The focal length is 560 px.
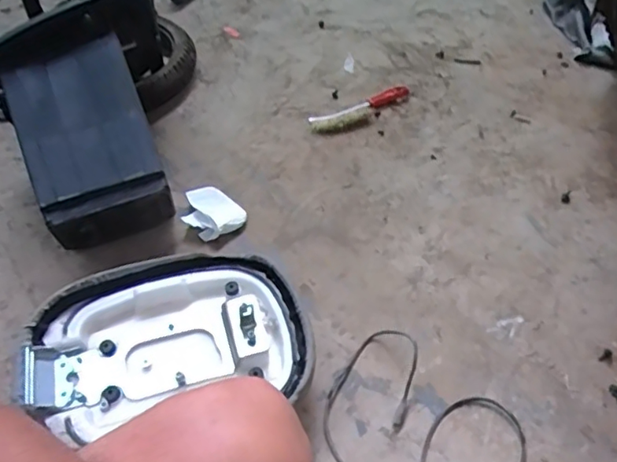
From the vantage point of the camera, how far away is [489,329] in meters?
0.813

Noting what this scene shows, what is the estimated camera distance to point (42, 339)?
2.304ft

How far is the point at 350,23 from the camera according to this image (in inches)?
51.25

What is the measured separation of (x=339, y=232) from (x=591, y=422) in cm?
44.9

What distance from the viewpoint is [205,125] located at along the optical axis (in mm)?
1075

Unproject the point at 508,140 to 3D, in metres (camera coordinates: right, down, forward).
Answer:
(0.387, -0.176, 1.077)

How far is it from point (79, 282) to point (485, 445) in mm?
569

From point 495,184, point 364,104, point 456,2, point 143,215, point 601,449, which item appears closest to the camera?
point 601,449

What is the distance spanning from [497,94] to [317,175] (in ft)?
1.454

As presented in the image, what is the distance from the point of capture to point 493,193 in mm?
982

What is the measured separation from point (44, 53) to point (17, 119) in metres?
0.102

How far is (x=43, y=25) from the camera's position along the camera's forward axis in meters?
0.764

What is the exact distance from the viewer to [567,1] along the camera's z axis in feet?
4.401

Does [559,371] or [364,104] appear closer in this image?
[559,371]

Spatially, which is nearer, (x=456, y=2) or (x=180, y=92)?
(x=180, y=92)

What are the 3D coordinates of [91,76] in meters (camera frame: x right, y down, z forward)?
(-0.307, -0.219, 0.790)

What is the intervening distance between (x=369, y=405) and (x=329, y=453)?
0.275ft

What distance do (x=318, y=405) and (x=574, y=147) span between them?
2.314 feet

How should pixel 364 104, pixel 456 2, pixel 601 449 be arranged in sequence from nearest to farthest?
1. pixel 601 449
2. pixel 364 104
3. pixel 456 2

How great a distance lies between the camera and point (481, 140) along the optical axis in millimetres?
1074

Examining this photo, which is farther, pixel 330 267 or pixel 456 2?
pixel 456 2

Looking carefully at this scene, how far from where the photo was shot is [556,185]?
100.0 cm

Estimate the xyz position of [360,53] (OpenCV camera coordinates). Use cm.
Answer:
(11.6, -39.4, 123.8)
